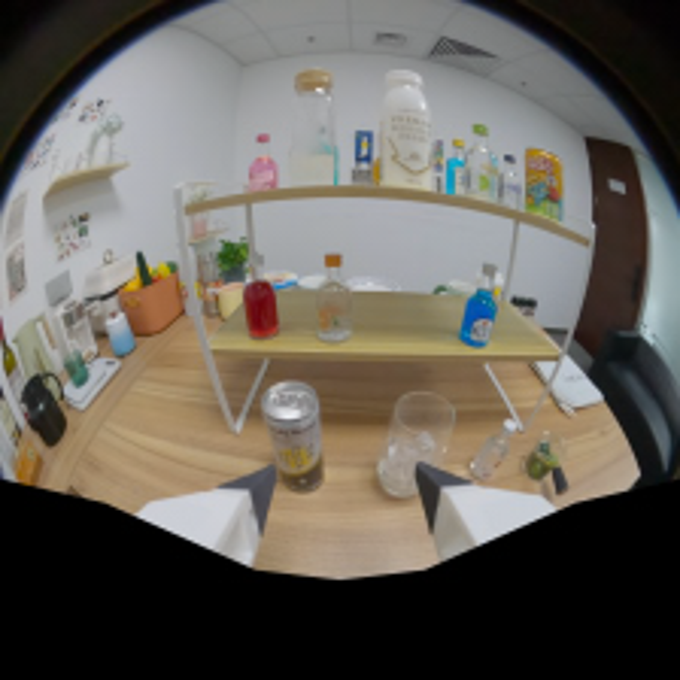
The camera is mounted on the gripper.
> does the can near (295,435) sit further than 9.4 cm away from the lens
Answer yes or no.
Yes
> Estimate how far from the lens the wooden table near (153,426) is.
The camera is 36.5 cm from the wooden table near (153,426).
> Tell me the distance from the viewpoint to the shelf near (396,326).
That's 33.9 cm.
